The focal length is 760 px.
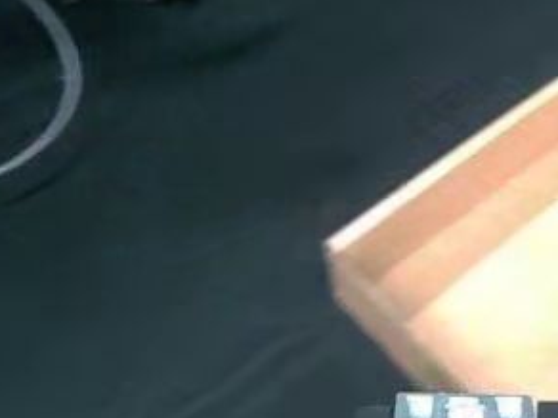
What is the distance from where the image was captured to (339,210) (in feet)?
1.050

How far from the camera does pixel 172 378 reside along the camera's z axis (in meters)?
0.288

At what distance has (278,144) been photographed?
0.344 metres

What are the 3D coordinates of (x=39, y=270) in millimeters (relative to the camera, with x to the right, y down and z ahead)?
(-94, 24, 321)

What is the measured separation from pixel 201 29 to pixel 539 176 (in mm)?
186

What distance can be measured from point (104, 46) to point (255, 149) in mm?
104

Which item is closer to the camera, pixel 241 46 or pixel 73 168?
pixel 73 168

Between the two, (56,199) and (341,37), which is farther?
(341,37)

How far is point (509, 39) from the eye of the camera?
366 mm

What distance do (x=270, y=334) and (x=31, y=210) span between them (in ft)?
0.392

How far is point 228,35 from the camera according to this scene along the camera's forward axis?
15.19 inches

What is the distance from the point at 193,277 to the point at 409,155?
107 millimetres

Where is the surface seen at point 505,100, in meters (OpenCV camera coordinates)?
(0.107, -0.052, 0.345)

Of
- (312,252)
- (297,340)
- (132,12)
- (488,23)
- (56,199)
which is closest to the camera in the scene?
(297,340)

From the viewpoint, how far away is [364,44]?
37.4cm

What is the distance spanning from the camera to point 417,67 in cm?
36.1

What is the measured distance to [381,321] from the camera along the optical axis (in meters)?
0.264

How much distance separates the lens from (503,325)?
28.0 centimetres

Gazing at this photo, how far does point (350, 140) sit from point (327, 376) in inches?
4.40

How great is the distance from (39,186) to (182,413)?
0.411 ft

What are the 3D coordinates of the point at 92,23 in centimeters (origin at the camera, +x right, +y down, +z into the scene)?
(-9.4, -9.5, 40.0)

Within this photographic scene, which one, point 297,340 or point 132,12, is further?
point 132,12

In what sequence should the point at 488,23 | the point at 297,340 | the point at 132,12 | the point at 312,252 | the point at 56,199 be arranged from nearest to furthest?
the point at 297,340, the point at 312,252, the point at 56,199, the point at 488,23, the point at 132,12
